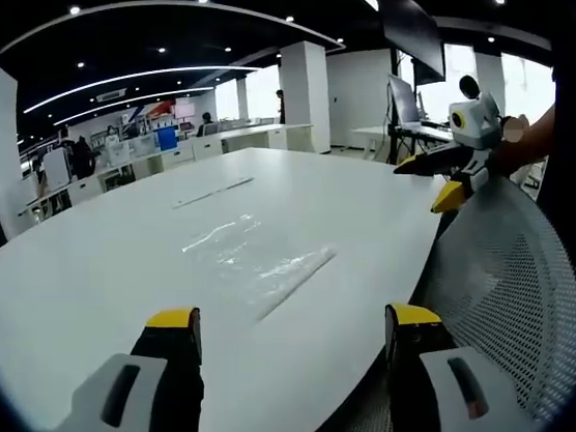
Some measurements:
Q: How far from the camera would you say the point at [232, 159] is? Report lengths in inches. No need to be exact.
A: About 44 inches from the camera.
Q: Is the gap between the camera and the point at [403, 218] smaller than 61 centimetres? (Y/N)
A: Y.
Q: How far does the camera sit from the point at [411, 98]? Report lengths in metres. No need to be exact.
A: Approximately 0.88 metres.
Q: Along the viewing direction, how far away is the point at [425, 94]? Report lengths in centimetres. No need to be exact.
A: Somewhere near 307 centimetres.
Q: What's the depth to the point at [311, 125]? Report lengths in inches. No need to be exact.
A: It's about 158 inches away.
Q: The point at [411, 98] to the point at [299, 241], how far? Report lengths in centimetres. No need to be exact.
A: Roughly 102 centimetres.
